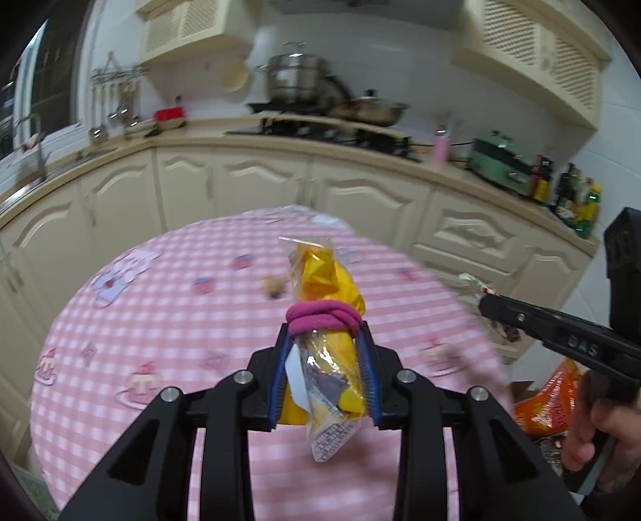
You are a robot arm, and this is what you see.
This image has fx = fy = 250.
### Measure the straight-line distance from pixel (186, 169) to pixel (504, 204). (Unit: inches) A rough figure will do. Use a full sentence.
The segment joining pixel (186, 169) and pixel (504, 204) has a length of 49 inches.

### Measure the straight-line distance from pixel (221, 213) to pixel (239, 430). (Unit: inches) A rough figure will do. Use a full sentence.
The segment joining pixel (221, 213) and pixel (239, 430) has a length of 41 inches.

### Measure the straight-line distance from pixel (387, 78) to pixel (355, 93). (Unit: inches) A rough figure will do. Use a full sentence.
The segment joining pixel (387, 78) and pixel (355, 93) has a length of 7 inches.

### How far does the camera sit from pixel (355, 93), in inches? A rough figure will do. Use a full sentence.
In camera coordinates, pixel (355, 93) has a depth of 41 inches.

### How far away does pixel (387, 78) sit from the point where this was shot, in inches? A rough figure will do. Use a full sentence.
The estimated depth of pixel (387, 78) from the camera is 37 inches.

